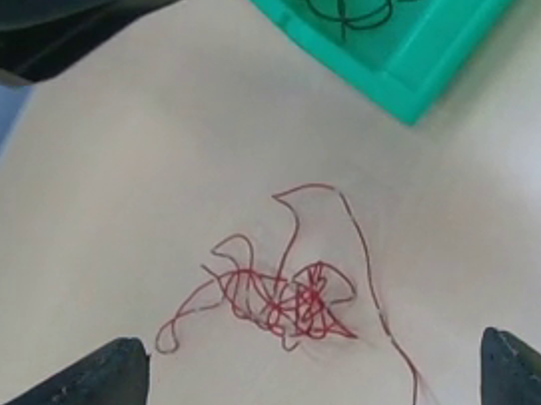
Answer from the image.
the surface at (194, 252) distance from the surface at (142, 360) - 33.6cm
the surface at (194, 252) vs the surface at (442, 118) farther - the surface at (194, 252)
est. distance the surface at (258, 330) to the surface at (442, 118) - 15.3cm
deeper object, the surface at (142, 360) vs the surface at (216, 344) - the surface at (216, 344)
the surface at (68, 118) camera depth - 59.2cm
camera depth of the surface at (258, 330) - 43.8cm
the surface at (202, 138) distance to camera - 49.9cm
